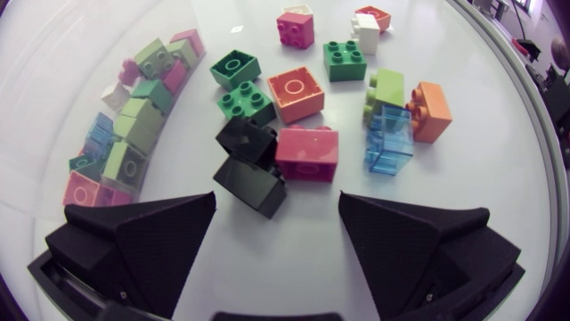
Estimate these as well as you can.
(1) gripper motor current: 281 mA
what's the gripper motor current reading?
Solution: it's reading 281 mA.
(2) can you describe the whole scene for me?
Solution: a bunch of chunky toy building bricks in different colours are scattered over a pale, smooth surface, with another cluster of bricks showing on the left. the dark jaws of a gripper reach in from the bottom. a bit of the room shows at the top right.
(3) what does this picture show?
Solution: it shows a gripper's view of colourful toy building bricks spread out on a light surface.
(4) Is the spot at (206,166) more remote from the camera than the spot at (215,108)? Return a boolean.
Solution: False
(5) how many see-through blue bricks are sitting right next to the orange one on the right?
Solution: there's one.
(6) What is the distance between the camera and the spot at (360,230)?
Solution: About 8.6 cm
